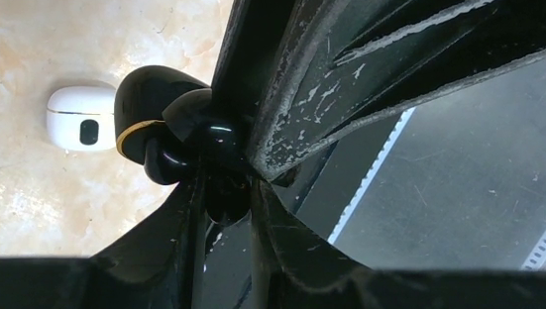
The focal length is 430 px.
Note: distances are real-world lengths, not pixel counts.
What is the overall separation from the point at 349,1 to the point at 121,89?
79 millimetres

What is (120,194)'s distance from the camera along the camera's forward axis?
33.2 centimetres

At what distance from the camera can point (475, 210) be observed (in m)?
0.55

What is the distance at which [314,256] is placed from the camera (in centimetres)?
8.4

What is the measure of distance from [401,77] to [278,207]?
0.149ft

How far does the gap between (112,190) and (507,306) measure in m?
0.33

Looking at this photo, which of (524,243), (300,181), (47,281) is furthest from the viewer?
(524,243)

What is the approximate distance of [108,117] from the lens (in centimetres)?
28.2

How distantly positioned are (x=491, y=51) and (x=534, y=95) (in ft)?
1.59

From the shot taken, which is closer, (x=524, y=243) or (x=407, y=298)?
(x=407, y=298)

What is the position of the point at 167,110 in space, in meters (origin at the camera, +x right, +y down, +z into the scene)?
(-0.028, -0.012, 0.112)

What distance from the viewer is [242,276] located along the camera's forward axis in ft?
1.38

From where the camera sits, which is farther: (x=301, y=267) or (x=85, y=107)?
(x=85, y=107)

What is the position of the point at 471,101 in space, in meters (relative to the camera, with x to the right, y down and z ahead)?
(0.209, -0.057, 0.477)

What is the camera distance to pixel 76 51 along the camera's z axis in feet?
0.92

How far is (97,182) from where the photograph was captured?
32.0 centimetres

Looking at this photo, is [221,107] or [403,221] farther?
[403,221]

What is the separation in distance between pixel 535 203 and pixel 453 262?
146 millimetres

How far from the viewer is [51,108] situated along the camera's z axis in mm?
267

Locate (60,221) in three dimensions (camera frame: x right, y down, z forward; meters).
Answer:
(-0.164, 0.052, 0.317)

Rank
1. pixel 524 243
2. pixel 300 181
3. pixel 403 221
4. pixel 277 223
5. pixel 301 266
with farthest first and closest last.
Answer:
1. pixel 524 243
2. pixel 403 221
3. pixel 300 181
4. pixel 277 223
5. pixel 301 266

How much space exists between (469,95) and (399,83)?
1.317 ft

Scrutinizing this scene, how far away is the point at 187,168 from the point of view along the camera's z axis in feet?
0.41
